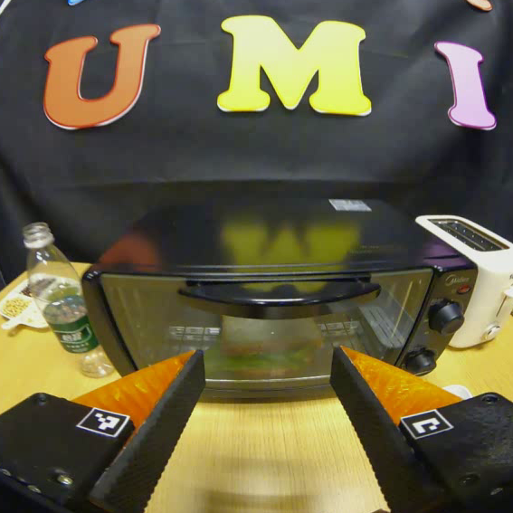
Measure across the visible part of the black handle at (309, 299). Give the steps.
True span ~ 12.1 cm
Opposite edges: (187, 302), (375, 298)
Span in pixels = sqrt((375 - 187)**2 + (302 - 298)**2) = 188 px
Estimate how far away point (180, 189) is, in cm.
58.5
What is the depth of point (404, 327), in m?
0.218
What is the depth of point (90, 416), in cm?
6.1
